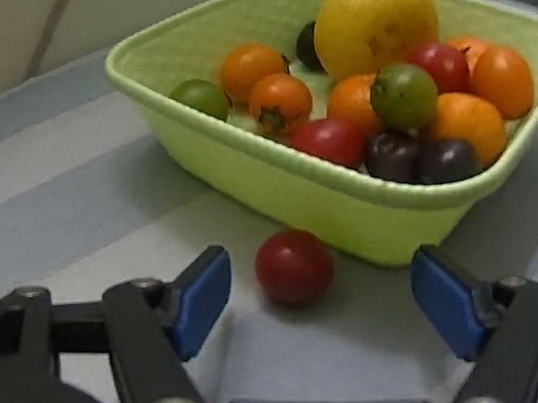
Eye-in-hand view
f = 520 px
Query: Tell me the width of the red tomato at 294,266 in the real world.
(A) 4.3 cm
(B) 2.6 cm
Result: B
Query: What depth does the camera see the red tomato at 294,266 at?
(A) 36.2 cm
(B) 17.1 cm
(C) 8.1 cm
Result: B
